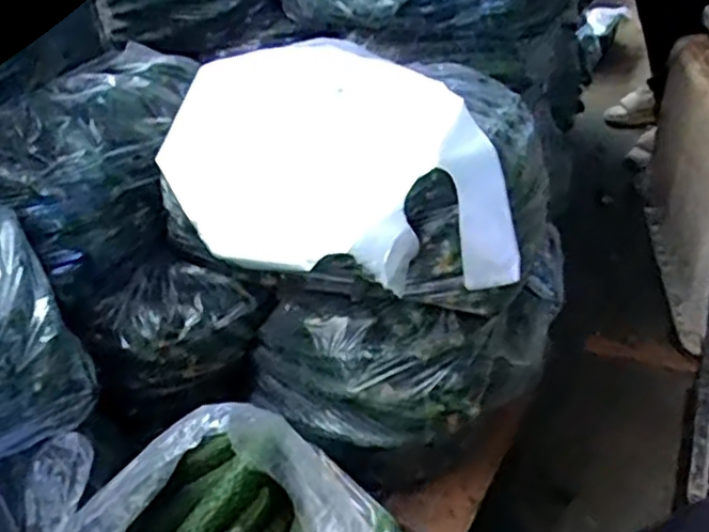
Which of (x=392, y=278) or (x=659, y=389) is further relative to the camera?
(x=659, y=389)

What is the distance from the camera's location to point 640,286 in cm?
142.2

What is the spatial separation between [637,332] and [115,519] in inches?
38.93

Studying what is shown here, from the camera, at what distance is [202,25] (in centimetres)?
137.1

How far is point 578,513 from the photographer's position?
3.483 feet

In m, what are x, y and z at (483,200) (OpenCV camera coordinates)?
(0.145, -0.074, 0.805)

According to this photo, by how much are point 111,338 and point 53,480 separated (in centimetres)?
28.0

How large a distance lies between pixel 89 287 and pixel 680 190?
1.12 meters

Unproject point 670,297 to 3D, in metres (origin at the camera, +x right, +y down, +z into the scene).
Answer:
(0.623, 0.062, 1.416)

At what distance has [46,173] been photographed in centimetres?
91.6

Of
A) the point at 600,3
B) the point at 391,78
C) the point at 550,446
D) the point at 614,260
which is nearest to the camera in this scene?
the point at 391,78

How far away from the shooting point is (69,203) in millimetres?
936

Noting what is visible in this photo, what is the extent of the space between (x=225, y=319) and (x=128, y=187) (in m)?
0.22

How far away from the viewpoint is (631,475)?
1.15 meters

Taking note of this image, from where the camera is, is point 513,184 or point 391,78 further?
point 391,78

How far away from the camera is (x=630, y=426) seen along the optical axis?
121.6cm

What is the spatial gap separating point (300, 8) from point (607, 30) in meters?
1.53

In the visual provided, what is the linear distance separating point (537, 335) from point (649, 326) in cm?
48.1

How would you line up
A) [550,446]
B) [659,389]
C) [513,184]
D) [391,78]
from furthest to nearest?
[659,389]
[550,446]
[391,78]
[513,184]

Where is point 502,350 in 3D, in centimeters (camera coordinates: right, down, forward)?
(18.6, 10.7, 90.0)

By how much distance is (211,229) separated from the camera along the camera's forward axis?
880 mm

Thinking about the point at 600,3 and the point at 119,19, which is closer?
the point at 119,19

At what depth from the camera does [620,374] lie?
1282 mm
